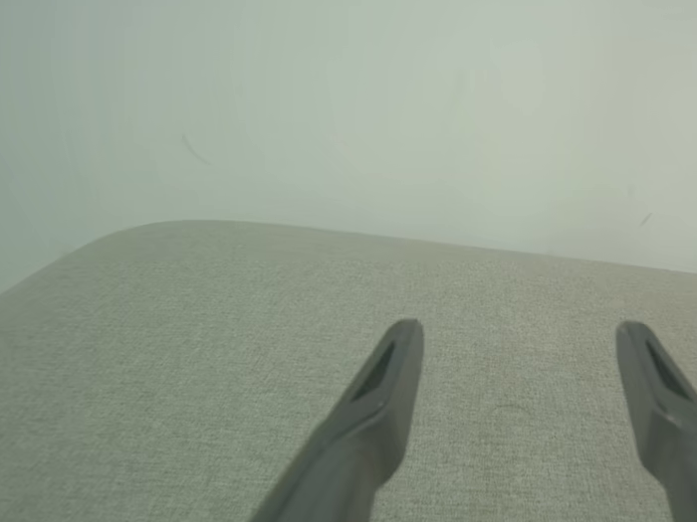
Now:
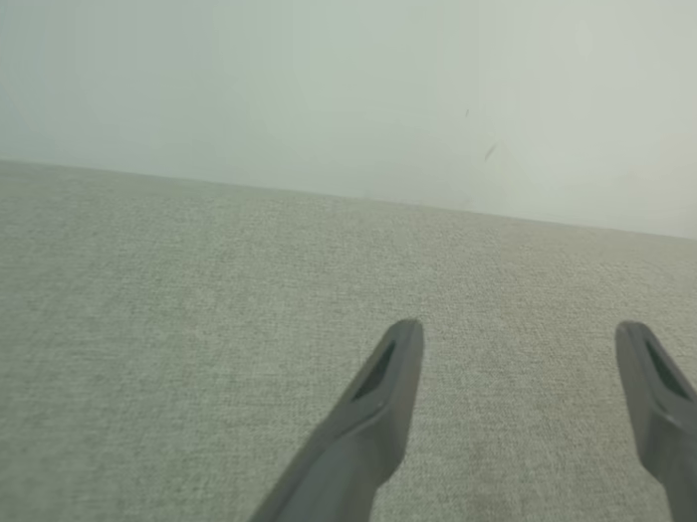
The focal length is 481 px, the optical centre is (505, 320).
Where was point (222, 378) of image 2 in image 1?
[528, 350]
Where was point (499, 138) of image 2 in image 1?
[655, 206]
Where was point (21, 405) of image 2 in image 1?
[445, 354]
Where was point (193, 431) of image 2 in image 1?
[523, 371]
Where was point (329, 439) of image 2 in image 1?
on the gripper
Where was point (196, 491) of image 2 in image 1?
[533, 396]
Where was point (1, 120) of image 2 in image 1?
[324, 206]
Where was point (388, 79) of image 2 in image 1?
[573, 167]
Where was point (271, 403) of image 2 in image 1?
[555, 363]
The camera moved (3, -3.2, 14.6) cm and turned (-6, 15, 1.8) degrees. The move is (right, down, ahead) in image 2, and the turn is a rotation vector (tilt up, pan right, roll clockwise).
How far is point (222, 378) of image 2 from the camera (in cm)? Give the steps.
In image 1: (528, 350)
Lens distortion: small
Without the rotation = (528, 350) rotated by (6, -15, -1.8) degrees = (401, 301)
Disparity in x = 401 - 222 = 179 px
Pixels from centre = 401 - 505 = -104 px
Depth = (focal length × move right - pixels from centre × move ahead) / disparity = (481 × 3 - (-104) × 14.6) / 179 = (1443 - (-1518.4)) / 179 = 2961.4 / 179 = 16.5 cm
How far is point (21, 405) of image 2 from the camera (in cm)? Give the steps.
In image 1: (445, 354)
Lens distortion: too large to triangulate
Estimated depth ≈ 13.5 cm
